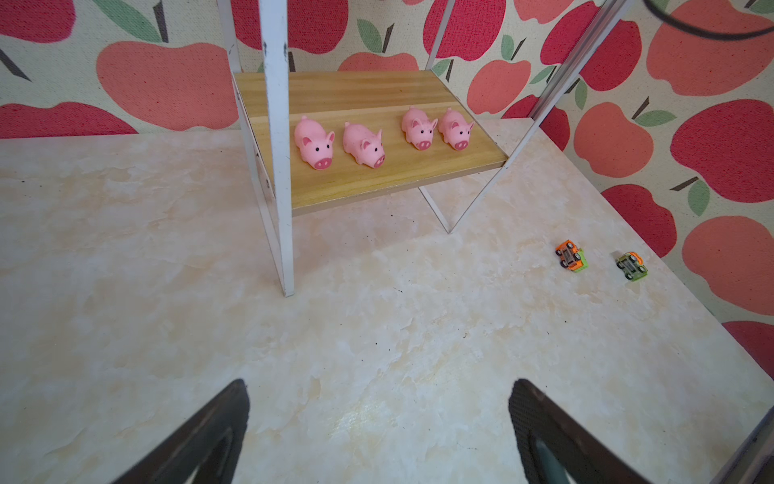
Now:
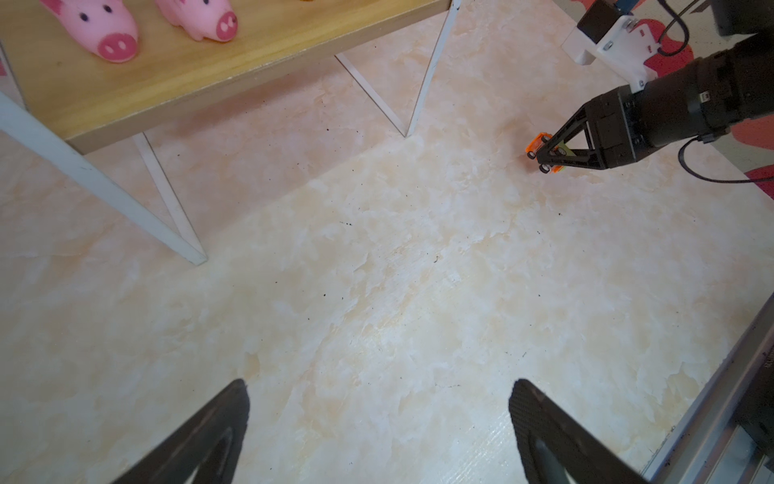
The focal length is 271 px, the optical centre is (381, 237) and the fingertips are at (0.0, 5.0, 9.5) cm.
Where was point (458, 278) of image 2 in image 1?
[481, 356]
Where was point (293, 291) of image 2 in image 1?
[353, 334]
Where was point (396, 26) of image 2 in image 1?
[470, 172]
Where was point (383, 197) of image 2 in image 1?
[428, 275]
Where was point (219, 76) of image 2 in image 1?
[370, 188]
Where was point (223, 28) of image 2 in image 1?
[378, 162]
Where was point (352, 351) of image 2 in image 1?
[393, 396]
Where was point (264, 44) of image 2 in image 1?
[395, 172]
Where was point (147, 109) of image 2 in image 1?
[332, 200]
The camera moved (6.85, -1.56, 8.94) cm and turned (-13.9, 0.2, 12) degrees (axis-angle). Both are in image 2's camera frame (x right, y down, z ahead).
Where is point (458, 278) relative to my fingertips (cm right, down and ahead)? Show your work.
Same point in image 1: (481, 356)
Lens distortion: small
Corrected for the turn = (481, 356) rotated by (13.9, -0.2, -12) degrees = (488, 263)
Parallax in x = 488 − 458 = 30 px
Pixels from centre = 488 − 381 = 107 px
Depth = (focal length × move right − pixels from centre × move ahead) / parallax = (271 × 6.85 − 107 × 8.94) / 30 = (1856.35 − 956.58) / 30 = 899.77 / 30 = 30.0 cm
Right of the camera ≈ 8.5 cm
Down from the camera ≈ 4.4 cm
From the fingertips = (right, down, depth) − fingertips = (8.5, 4.4, 30.0) − (0.0, 5.0, 9.5) = (8.5, -0.6, 20.5) cm
Between the fingers? no
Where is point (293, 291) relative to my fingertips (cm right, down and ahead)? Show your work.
Same point in image 1: (353, 334)
Lens distortion: small
Corrected for the turn = (353, 334) rotated by (13.9, -0.2, -12) degrees = (367, 268)
Parallax in x = 367 − 293 = 74 px
Pixels from centre = 367 − 381 = -14 px
Depth = (focal length × move right − pixels from centre × move ahead) / parallax = (271 × 6.85 − (-14) × 8.94) / 74 = (1856.35 − (-125.16)) / 74 = 1981.51 / 74 = 26.8 cm
Right of the camera ≈ -8.7 cm
Down from the camera ≈ 5.0 cm
From the fingertips = (right, down, depth) − fingertips = (-8.7, 5.0, 26.8) − (0.0, 5.0, 9.5) = (-8.7, 0.0, 17.3) cm
Between the fingers? no
